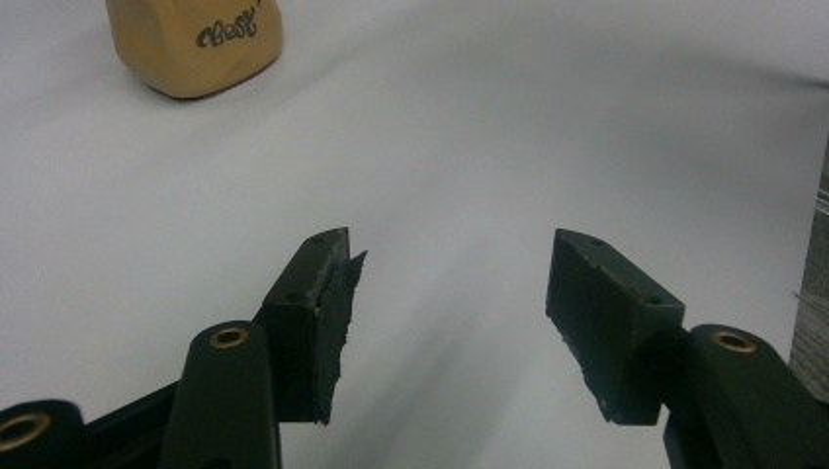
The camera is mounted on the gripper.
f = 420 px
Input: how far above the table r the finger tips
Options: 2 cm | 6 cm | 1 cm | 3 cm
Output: 6 cm
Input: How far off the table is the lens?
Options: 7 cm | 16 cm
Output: 16 cm
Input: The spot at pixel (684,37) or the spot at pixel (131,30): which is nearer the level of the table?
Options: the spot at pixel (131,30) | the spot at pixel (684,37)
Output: the spot at pixel (684,37)
